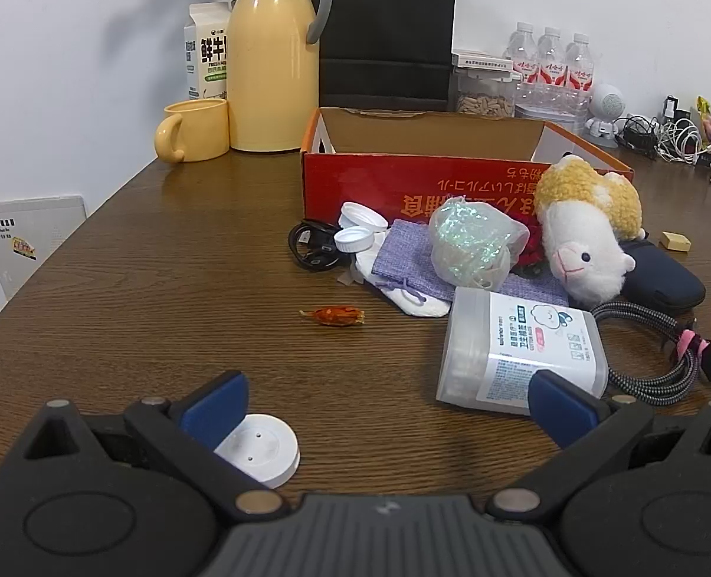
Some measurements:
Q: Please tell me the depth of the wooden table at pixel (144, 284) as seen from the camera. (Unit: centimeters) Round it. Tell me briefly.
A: Somewhere near 32 cm.
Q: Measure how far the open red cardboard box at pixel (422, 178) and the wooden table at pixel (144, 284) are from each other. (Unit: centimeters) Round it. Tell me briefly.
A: Best guess: 25 cm.
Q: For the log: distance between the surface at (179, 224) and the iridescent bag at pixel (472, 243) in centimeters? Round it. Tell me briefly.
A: Close to 29 cm.
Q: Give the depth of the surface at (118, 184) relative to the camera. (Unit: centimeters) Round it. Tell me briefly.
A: Roughly 89 cm.
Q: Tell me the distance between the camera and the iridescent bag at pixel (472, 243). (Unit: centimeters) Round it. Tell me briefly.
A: It's about 26 cm away.
